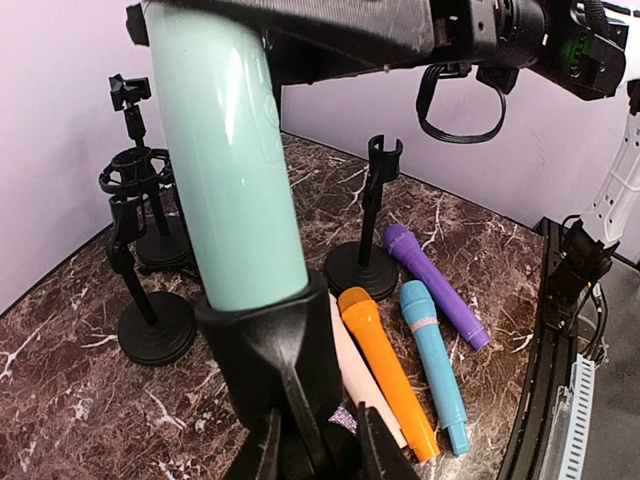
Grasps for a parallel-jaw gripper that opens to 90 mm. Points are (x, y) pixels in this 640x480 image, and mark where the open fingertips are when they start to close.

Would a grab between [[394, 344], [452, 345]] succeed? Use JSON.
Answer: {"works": true}

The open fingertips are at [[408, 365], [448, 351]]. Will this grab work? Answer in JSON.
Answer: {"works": true}

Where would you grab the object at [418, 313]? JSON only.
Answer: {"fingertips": [[404, 367], [459, 372]]}

